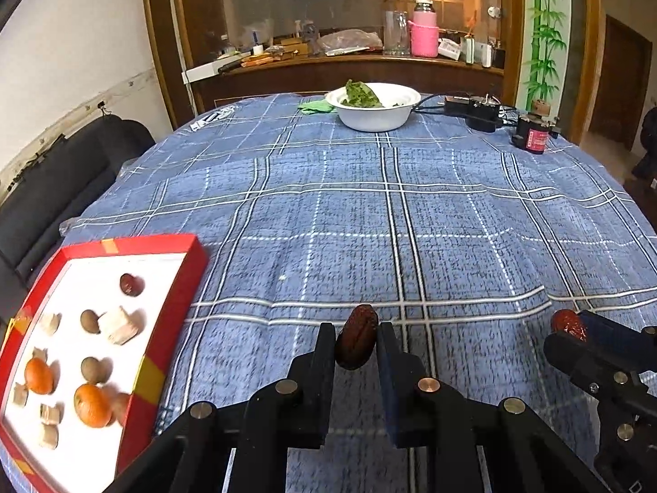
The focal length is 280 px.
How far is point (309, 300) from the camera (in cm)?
19.1
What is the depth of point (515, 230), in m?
0.23
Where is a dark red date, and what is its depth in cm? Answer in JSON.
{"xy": [355, 341], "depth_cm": 11.1}
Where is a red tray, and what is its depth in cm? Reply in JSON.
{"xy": [184, 284], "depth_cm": 18.6}
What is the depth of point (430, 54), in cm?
60.3
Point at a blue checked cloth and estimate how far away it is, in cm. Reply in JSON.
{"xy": [394, 221], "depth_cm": 24.6}
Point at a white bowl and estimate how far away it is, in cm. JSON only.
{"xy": [375, 118], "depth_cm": 36.6}
